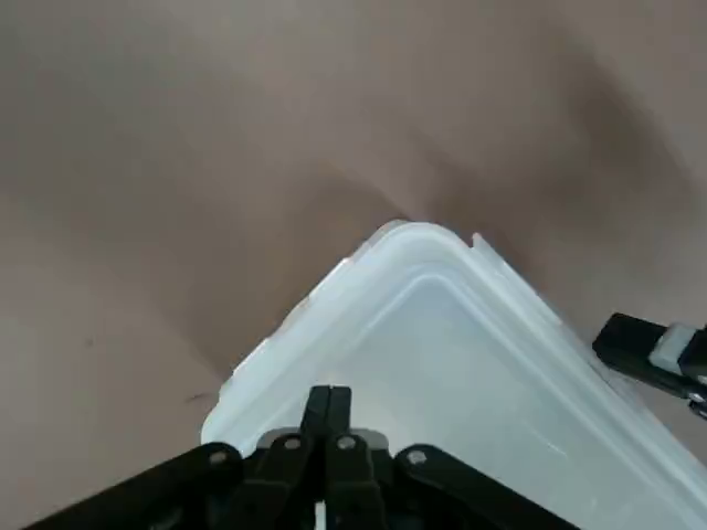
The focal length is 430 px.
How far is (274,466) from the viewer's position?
3.90 inches

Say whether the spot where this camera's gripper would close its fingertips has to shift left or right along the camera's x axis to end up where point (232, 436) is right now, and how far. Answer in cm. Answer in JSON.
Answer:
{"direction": "left", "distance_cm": 4.9}

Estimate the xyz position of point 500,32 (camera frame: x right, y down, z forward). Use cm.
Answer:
(8.6, -14.2, 25.2)

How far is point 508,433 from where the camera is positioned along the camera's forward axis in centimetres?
30.0

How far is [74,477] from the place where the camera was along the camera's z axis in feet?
1.074

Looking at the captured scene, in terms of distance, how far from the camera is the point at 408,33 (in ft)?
0.834

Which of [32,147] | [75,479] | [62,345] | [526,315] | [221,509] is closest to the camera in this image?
[221,509]

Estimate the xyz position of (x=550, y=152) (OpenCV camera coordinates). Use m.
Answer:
(0.122, -0.074, 0.266)

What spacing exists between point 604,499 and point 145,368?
343 millimetres

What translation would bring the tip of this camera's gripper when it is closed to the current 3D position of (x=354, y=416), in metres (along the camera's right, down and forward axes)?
(0.007, 0.051, 0.141)

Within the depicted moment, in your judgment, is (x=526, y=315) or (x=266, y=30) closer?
(x=526, y=315)

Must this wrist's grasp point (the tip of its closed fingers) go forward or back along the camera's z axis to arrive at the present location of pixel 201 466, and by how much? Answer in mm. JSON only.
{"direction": "back", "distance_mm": 57}

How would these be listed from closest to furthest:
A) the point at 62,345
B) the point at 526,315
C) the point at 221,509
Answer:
the point at 221,509 < the point at 526,315 < the point at 62,345

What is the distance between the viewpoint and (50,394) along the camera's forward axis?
31.3 centimetres

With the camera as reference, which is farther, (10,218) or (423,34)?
(10,218)

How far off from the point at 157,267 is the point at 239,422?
5.63 inches

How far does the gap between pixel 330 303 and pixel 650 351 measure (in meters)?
0.132

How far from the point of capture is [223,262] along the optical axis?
288 mm

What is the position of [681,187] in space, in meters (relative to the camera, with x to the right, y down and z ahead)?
(0.206, -0.053, 0.269)

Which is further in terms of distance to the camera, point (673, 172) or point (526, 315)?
point (673, 172)

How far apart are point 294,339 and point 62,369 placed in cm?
22.9

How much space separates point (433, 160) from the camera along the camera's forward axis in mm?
269

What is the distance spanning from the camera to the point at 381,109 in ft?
0.866

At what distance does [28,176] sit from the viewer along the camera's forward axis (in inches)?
10.98

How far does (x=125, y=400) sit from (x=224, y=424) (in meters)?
0.163

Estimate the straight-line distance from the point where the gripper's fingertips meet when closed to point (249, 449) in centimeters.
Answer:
7.4

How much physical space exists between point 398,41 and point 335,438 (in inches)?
9.18
